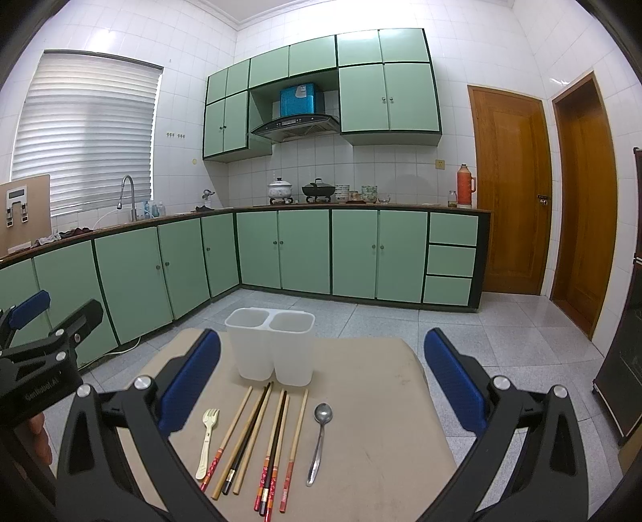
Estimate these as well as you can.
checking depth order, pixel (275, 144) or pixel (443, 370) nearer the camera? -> pixel (443, 370)
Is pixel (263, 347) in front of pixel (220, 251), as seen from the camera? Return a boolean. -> true
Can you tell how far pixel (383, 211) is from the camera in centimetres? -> approximately 171 cm
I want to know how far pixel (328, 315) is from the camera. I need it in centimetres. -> approximately 180 cm
